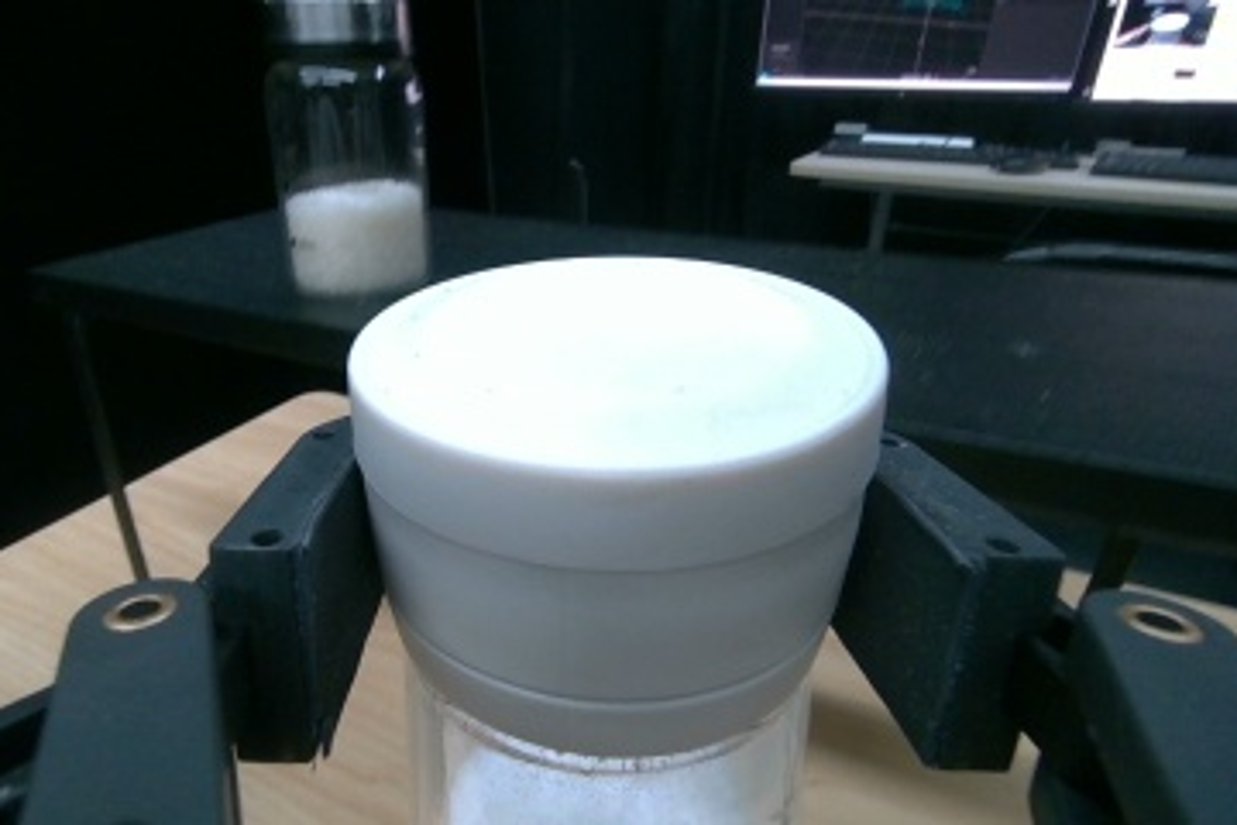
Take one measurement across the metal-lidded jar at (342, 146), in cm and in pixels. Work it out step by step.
Physical span ≈ 5.3 cm
Endpoints: (274, 149), (422, 143)
Span in pixels = √((422 − 274)² + (149 − 143)²) = 148 px
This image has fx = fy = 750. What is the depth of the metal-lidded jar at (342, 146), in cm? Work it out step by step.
Distance = focal length × physical span ÷ span in pixels = 750 × 5.3 ÷ 148 = 26.9 cm
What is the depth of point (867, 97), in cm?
179.2
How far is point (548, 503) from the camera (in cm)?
6.4
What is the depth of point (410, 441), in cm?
7.0
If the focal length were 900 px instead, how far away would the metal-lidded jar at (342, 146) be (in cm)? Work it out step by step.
Distance = focal length × physical span ÷ span in pixels = 900 × 5.3 ÷ 148 = 32.2 cm
